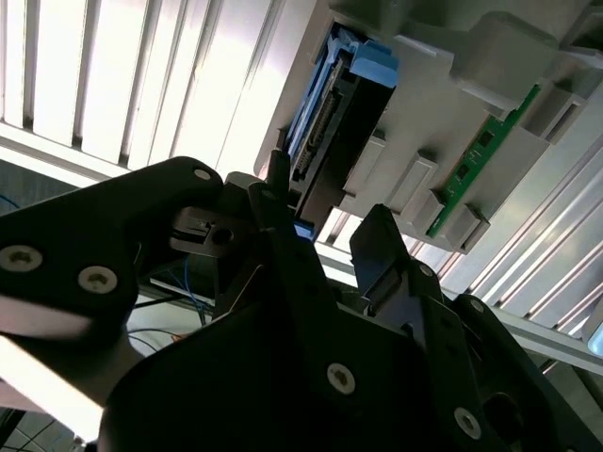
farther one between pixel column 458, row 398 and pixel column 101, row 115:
pixel column 101, row 115
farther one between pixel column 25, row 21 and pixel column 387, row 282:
pixel column 25, row 21
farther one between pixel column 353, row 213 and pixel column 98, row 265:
pixel column 353, row 213
